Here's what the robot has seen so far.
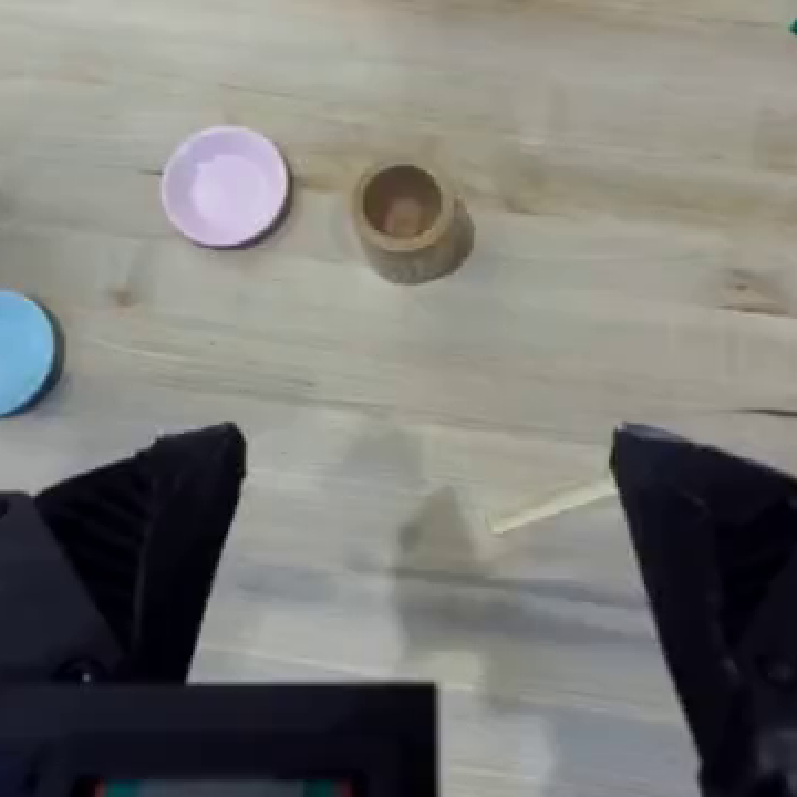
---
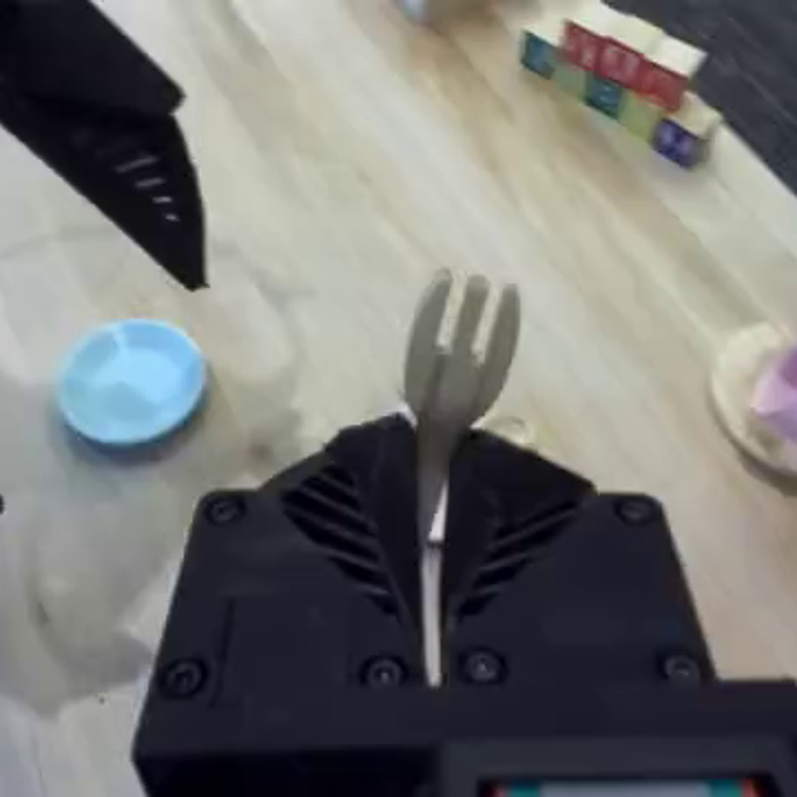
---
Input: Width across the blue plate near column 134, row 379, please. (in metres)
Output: 0.081
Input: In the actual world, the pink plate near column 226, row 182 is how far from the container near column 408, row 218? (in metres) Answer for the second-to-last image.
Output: 0.122
